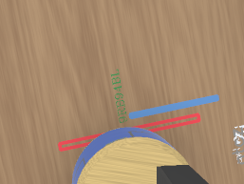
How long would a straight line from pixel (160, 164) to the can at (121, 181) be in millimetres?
28 millimetres
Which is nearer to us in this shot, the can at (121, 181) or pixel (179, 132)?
the can at (121, 181)
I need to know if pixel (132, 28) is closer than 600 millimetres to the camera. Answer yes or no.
yes
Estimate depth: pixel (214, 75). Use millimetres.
286 millimetres
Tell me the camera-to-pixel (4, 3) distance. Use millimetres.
245 millimetres
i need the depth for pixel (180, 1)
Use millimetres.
271 millimetres
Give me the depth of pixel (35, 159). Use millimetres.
268 millimetres
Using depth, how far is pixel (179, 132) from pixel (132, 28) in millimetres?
87 millimetres
